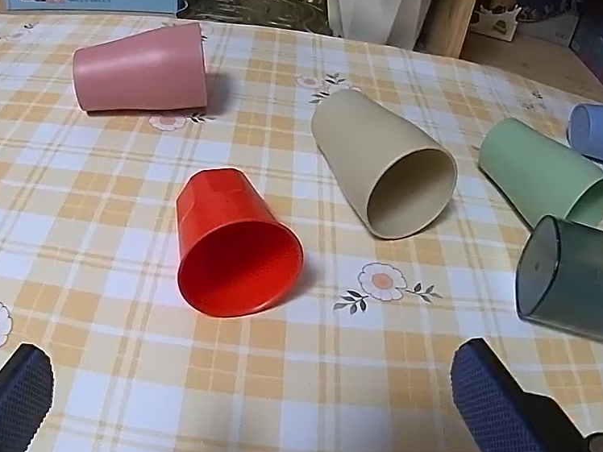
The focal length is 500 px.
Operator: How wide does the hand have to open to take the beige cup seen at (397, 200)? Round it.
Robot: The real-world width of the beige cup seen at (397, 200) is close to 6 cm.
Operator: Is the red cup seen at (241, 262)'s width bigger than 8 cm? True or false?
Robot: False.
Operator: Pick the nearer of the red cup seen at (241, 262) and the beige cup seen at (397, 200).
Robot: Of the red cup seen at (241, 262) and the beige cup seen at (397, 200), the lower depth value goes to the red cup.
